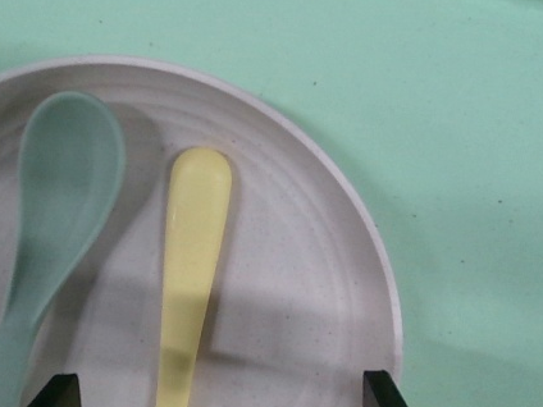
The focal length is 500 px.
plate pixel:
(291, 279)
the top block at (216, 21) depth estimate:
Can't see any top block
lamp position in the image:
Not visible
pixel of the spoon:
(48, 239)
